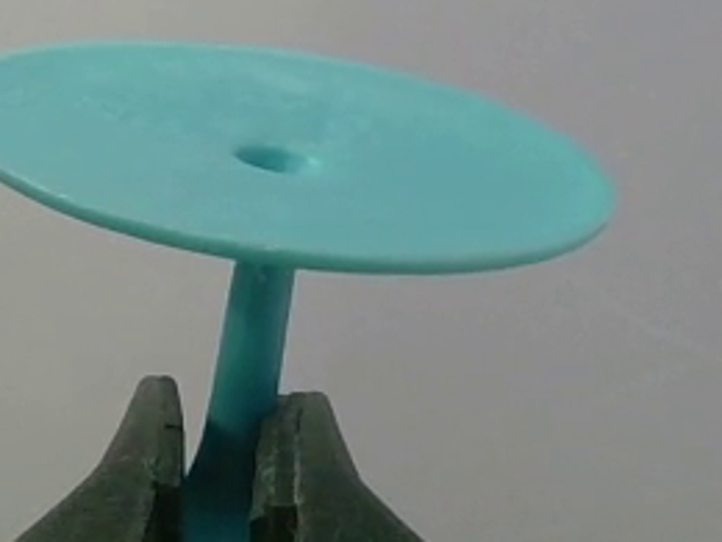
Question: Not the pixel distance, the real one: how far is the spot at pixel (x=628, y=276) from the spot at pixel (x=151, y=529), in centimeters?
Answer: 49.1 cm.

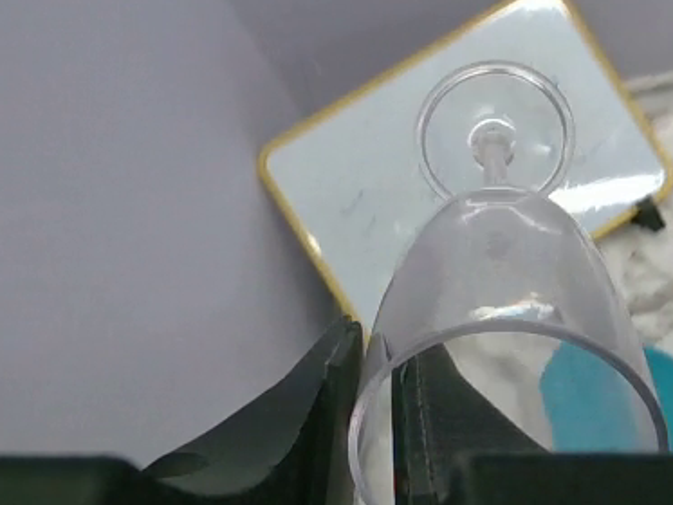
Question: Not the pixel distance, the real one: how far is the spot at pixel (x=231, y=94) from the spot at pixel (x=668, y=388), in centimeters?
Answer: 39.7 cm.

